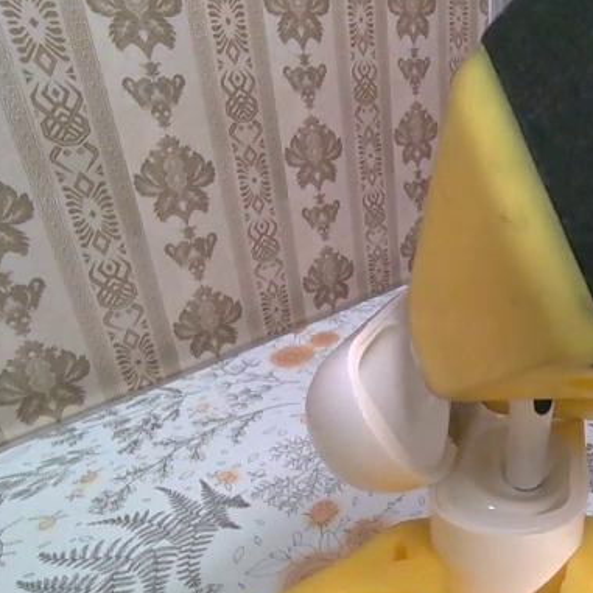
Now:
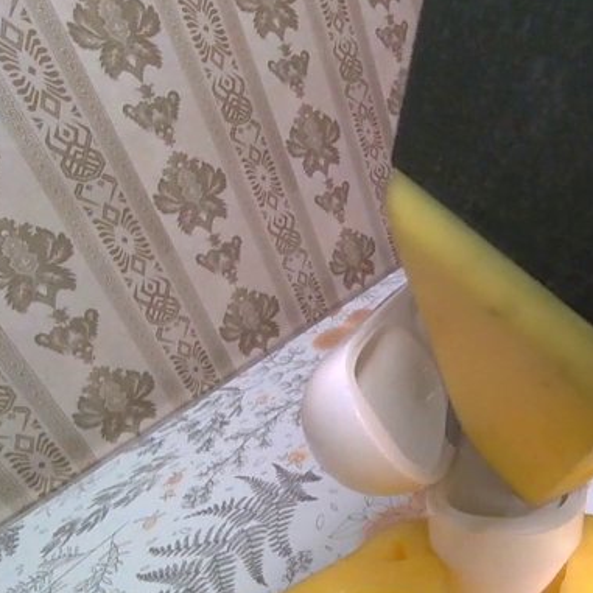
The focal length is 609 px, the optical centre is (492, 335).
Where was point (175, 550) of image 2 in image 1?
[68, 559]
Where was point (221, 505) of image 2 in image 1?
[133, 516]
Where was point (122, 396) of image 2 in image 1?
[50, 376]
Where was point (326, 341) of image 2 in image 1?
[283, 358]
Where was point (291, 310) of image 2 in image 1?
[254, 319]
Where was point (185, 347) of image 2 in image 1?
[133, 337]
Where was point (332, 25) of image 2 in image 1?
[356, 46]
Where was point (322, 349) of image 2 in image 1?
[278, 366]
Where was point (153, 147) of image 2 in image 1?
[145, 125]
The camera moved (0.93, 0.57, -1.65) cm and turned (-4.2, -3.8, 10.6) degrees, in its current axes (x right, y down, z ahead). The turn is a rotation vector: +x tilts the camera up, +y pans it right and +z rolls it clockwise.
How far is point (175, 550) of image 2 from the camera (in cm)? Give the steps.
Same point in image 1: (68, 559)
Lens distortion: too large to triangulate
Depth by eye: about 40.2 cm
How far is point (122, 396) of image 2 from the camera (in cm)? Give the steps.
Same point in image 1: (50, 376)
Lens distortion: too large to triangulate
Depth by eye: about 53.2 cm
